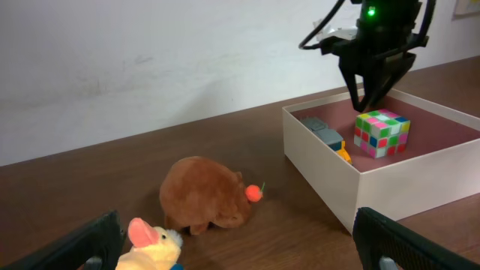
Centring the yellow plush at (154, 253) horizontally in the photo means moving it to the right.
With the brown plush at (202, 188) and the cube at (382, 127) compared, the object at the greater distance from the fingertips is the cube.
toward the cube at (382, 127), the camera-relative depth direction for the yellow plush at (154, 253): farther
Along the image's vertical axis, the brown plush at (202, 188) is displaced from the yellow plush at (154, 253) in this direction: up.
